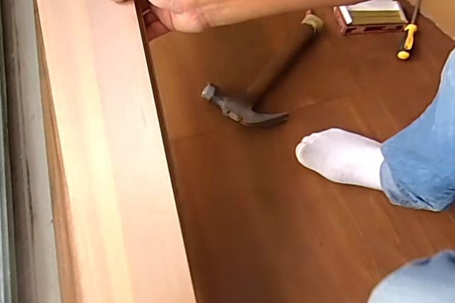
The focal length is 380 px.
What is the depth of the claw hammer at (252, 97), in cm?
72.8
